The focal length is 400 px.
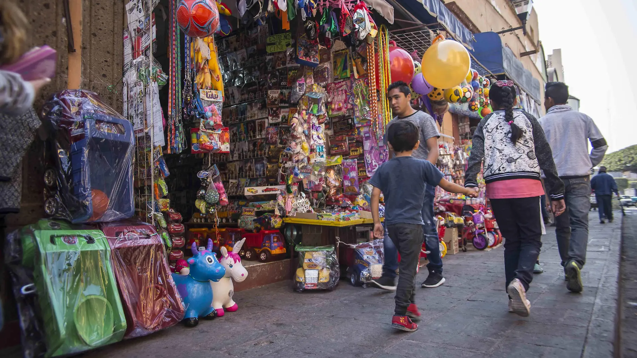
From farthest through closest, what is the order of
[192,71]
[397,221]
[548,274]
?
[548,274]
[192,71]
[397,221]

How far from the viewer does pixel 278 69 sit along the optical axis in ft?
19.7

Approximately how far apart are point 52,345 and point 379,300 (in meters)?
2.62

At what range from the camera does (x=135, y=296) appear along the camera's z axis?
111 inches

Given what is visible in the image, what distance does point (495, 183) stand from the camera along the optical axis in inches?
129

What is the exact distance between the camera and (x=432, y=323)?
302 cm

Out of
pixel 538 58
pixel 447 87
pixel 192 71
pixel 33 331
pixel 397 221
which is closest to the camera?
pixel 33 331

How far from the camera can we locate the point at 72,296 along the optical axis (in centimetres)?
244

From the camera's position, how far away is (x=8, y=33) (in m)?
1.45

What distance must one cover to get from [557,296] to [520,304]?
101cm

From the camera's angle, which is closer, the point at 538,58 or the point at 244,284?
the point at 244,284

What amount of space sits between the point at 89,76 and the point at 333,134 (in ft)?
12.8

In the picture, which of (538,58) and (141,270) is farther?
(538,58)

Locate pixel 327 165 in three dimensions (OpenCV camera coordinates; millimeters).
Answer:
(140, -211, 5996)

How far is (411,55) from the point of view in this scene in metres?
7.43

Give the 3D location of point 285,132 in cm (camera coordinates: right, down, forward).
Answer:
(-50, -70, 597)

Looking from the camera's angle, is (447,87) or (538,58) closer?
(447,87)

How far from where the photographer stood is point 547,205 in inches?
171

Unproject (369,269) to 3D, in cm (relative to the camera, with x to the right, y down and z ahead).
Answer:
(58, 102, 446)

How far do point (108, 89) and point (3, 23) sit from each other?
85.7 inches

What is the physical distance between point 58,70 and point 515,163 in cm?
375

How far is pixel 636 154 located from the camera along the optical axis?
31.5 m

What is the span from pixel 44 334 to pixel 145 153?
5.40 feet
